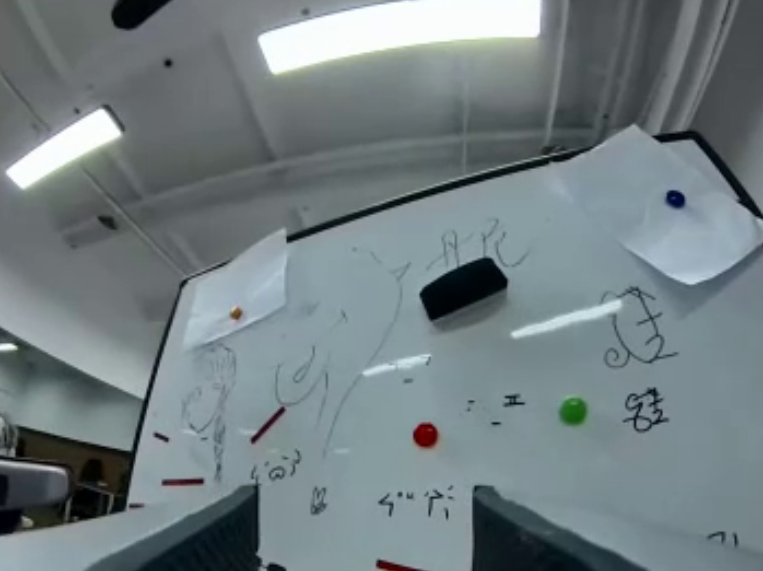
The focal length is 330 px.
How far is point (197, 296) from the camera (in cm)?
77.6
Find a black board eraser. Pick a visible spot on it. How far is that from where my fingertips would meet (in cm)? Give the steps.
Where the fingertips would meet: pixel (341, 478), depth ~ 10.7 cm
Black board eraser: pixel (477, 281), depth ~ 41.3 cm
Forward = object depth - fingertip depth = 41.3 - 10.7 = 30.6 cm
Right of the fingertips ~ 15.7 cm
Down from the fingertips ~ -10.8 cm
Straight-line distance = sqrt(forward**2 + right**2 + down**2) = sqrt(30.6**2 + 15.7**2 + (-10.8)**2) = 36.0 cm
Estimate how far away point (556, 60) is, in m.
1.30
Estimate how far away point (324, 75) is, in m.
1.91
